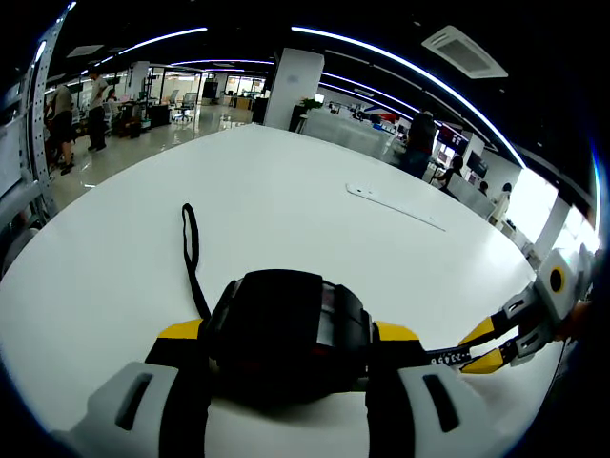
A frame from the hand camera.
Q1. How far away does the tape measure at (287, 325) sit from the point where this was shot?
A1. 6.7 centimetres

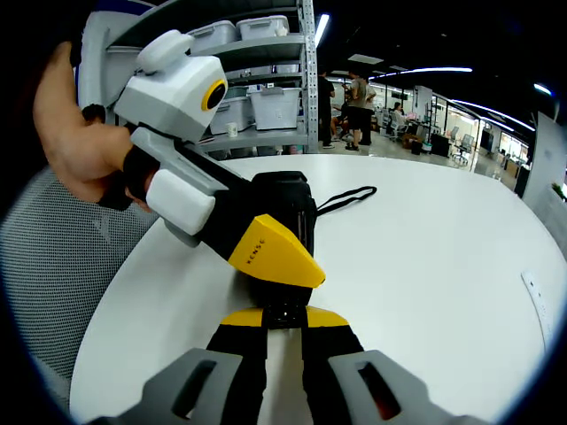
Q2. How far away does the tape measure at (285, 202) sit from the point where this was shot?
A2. 10.8 centimetres

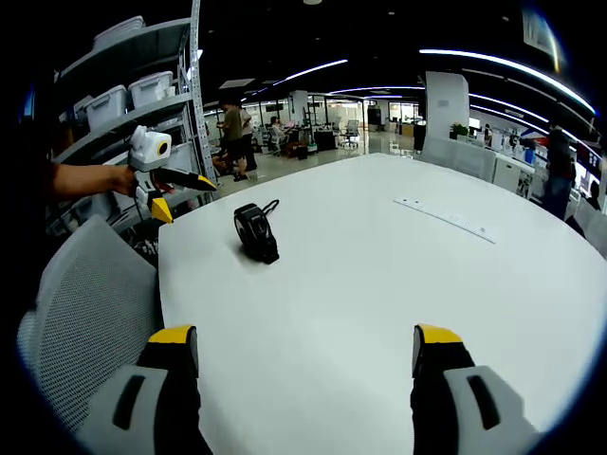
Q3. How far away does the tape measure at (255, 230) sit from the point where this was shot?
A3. 31.8 centimetres

